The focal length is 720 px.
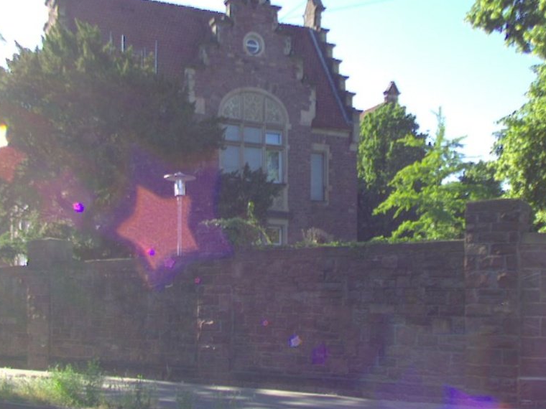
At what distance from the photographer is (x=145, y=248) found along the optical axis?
2320 centimetres

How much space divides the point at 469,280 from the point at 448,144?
40.2 meters

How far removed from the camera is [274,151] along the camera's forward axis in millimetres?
35179

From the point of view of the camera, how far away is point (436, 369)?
10.3 m

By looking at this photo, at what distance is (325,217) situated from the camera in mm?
40224

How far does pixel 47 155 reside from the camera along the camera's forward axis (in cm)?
2253

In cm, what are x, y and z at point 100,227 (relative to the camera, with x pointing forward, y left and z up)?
(2204, 538, -71)

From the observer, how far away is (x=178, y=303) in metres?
13.0

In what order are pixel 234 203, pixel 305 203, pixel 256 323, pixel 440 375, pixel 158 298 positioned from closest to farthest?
pixel 440 375 < pixel 256 323 < pixel 158 298 < pixel 234 203 < pixel 305 203

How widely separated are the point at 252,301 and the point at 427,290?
122 inches

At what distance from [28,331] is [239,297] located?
18.2ft

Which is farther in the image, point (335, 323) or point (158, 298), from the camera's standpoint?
point (158, 298)

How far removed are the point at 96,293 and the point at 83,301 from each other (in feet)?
1.25

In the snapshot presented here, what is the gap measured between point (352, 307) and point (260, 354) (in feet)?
6.07

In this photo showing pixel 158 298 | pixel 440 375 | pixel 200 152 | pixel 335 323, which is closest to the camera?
pixel 440 375

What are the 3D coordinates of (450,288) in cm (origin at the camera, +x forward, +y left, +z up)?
(1033, -251, -117)

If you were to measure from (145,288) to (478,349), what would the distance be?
637cm

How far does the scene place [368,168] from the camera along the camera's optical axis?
6905 centimetres

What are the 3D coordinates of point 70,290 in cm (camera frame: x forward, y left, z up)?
(1459, 422, -173)

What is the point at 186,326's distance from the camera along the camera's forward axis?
504 inches

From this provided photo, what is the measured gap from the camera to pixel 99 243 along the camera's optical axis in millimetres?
21198

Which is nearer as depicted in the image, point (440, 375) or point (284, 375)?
point (440, 375)

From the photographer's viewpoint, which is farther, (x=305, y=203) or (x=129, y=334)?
(x=305, y=203)
